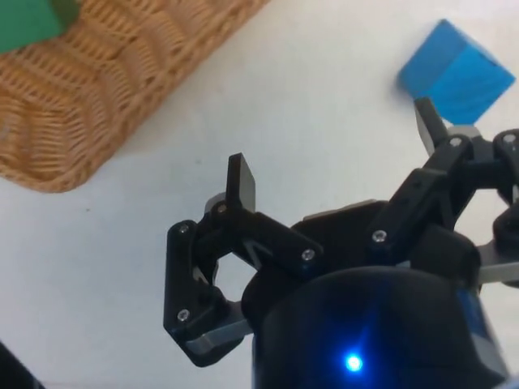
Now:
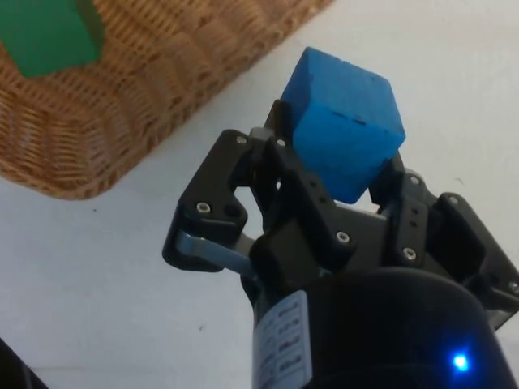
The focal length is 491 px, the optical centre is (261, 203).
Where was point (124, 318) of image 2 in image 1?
[129, 329]
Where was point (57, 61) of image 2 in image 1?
[16, 36]
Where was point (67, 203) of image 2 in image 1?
[61, 203]
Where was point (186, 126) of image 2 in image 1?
[176, 118]
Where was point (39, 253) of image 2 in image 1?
[36, 256]
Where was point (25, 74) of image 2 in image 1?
out of view
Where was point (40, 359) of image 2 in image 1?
[47, 371]
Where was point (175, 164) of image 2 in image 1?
[168, 160]
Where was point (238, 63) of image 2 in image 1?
[211, 35]
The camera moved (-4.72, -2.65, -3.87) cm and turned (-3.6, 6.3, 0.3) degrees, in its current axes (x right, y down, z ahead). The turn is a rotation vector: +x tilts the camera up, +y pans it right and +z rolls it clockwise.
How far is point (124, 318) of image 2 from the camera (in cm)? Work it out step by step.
In image 1: (129, 329)
Lens distortion: small
With the camera's turn undone = (129, 329) rotated by (3.6, -6.3, -0.3) degrees = (72, 301)
Parallax in x = 72 - 124 = -52 px
Pixels from centre = 72 - 261 = -189 px
Depth = (focal length · move right - pixels from centre · move ahead) / parallax = (491 · (-4.72) - (-189) · (-3.87)) / (-52) = (-2317.52 - 731.43) / (-52) = -3048.95 / (-52) = 58.6 cm
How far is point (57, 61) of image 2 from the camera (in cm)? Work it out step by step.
In image 1: (16, 36)
Lens distortion: small
With the camera's turn undone = (16, 36) rotated by (3.6, -6.3, -0.3) degrees = (-64, -10)
Parallax in x = -64 - 57 = -121 px
Pixels from centre = -64 - 261 = -325 px
Depth = (focal length · move right - pixels from centre · move ahead) / parallax = (491 · (-4.72) - (-325) · (-3.87)) / (-121) = (-2317.52 - 1257.75) / (-121) = -3575.27 / (-121) = 29.5 cm
